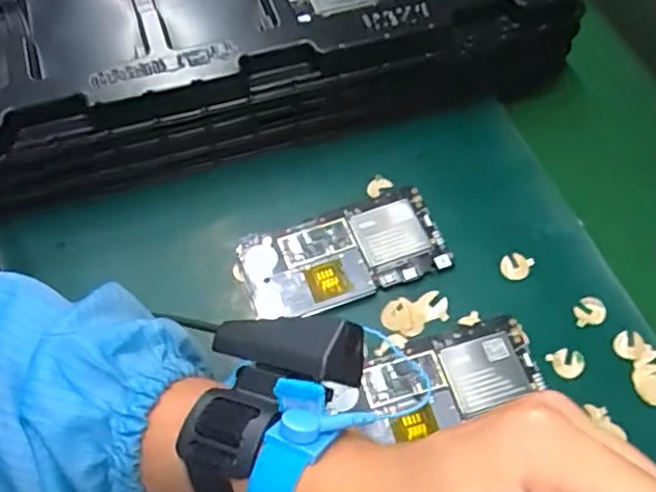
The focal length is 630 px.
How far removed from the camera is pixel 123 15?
1.528ft

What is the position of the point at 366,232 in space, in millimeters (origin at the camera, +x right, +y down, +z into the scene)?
(25, -8, 404)

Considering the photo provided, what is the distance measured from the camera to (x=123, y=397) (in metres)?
0.269

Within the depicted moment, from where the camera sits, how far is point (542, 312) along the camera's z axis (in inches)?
14.75

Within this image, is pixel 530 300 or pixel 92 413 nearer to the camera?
pixel 92 413

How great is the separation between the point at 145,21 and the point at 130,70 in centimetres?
5.9

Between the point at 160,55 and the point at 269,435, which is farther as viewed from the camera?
the point at 160,55

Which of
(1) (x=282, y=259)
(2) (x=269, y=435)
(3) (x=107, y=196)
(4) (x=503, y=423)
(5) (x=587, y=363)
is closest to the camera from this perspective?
(4) (x=503, y=423)

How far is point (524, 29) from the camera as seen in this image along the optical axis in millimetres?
442

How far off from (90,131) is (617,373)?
1.127 feet

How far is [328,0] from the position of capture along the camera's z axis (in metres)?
0.445

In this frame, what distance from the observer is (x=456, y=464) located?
20.2 centimetres

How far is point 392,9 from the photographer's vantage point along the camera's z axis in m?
0.429

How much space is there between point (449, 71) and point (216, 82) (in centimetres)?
16.0

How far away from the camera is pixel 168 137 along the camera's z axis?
1.370 ft

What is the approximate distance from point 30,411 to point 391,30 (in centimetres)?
30.7

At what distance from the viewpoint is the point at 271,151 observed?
0.454m

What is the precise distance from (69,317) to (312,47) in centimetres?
22.6

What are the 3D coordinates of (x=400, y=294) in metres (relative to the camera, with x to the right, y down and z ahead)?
(0.045, 0.031, 0.385)

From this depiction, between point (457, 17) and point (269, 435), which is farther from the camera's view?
point (457, 17)

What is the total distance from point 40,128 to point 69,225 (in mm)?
76

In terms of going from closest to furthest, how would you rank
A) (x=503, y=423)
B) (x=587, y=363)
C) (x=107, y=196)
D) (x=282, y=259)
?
(x=503, y=423) < (x=587, y=363) < (x=282, y=259) < (x=107, y=196)

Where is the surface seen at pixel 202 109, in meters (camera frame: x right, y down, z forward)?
(-0.078, -0.084, 0.406)
